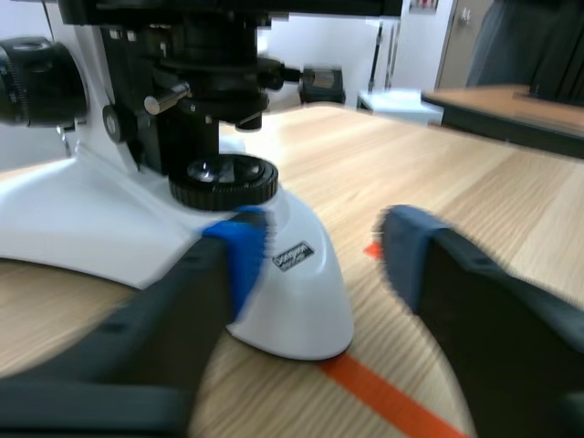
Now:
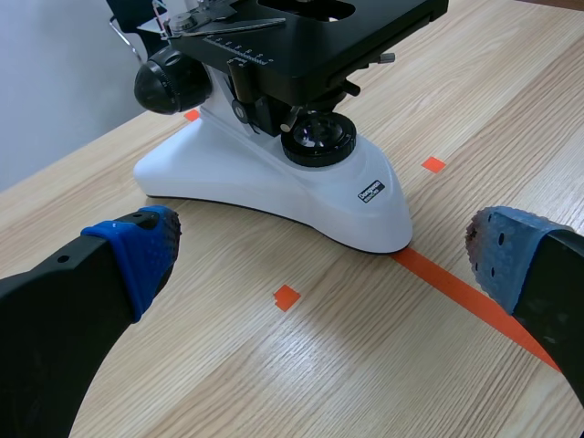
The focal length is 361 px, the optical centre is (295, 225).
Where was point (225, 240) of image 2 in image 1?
[57, 328]
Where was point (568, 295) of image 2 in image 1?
on the gripper
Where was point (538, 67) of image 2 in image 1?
[475, 176]
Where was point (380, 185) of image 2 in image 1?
[308, 250]
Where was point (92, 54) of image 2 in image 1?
[16, 137]
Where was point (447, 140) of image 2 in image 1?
hidden
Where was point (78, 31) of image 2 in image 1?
hidden
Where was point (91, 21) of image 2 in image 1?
hidden
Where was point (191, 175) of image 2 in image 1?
[28, 221]
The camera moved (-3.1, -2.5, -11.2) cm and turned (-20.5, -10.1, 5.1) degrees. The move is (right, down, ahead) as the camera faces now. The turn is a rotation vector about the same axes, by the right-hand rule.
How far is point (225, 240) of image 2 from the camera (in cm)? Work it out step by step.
Same point in image 1: (57, 328)
Lens distortion: small
Corrected for the turn = (57, 328) rotated by (20.5, 10.1, -5.1) degrees = (150, 208)
Parallax in x = 150 - 225 = -75 px
Pixels from centre = 150 - 295 = -145 px
Depth = (focal length * move right - pixels from centre * move ahead) / parallax = (361 * (-3.1) - (-145) * (-11.2)) / (-75) = (-1119.1 - 1624) / (-75) = -2743.1 / (-75) = 36.6 cm
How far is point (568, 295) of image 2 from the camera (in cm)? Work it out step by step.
Same point in image 1: it moves with the camera, so can't triangulate
Estimated depth ~ 7.8 cm
